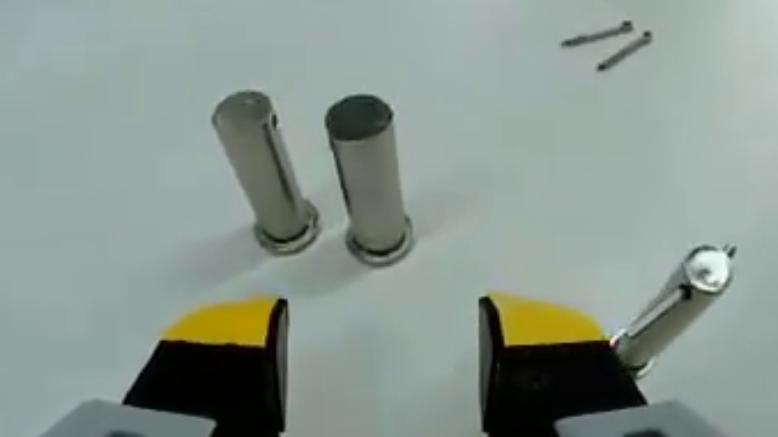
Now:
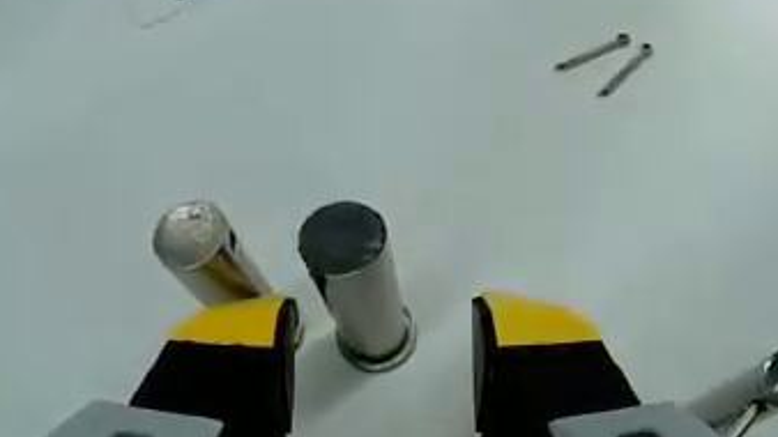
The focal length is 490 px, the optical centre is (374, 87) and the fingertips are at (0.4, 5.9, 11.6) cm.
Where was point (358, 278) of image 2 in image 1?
[366, 151]
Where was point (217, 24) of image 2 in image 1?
out of view
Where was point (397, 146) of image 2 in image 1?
[415, 93]
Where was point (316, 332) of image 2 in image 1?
[331, 230]
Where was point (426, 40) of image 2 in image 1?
[454, 15]
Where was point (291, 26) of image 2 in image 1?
out of view
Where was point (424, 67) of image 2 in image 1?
[448, 37]
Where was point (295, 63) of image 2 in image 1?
[335, 24]
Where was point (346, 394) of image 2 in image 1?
[348, 283]
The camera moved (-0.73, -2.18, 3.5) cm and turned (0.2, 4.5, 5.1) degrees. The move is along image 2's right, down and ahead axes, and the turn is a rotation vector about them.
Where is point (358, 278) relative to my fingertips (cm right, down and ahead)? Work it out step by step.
Match in image 1: (366, 151)
Lens distortion: too large to triangulate
Estimated depth ~ 9.8 cm
Right of the camera ~ -0.3 cm
Down from the camera ~ 4.0 cm
From the fingertips = (right, down, depth) - fingertips = (-0.3, 4.0, 9.8) - (0.4, 5.9, 11.6) = (-0.7, -1.9, -1.8) cm
Is that point where the fingertips would close? no
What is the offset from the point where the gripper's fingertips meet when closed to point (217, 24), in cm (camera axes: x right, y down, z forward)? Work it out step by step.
Match in image 1: out of view, so can't triangulate
Estimated depth ~ 30.0 cm
Right of the camera ~ -10.1 cm
Down from the camera ~ -4.1 cm
From the fingertips = (right, down, depth) - fingertips = (-10.1, -4.1, 30.0) - (0.4, 5.9, 11.6) = (-10.5, -10.0, 18.4) cm
Is that point where the fingertips would close? no
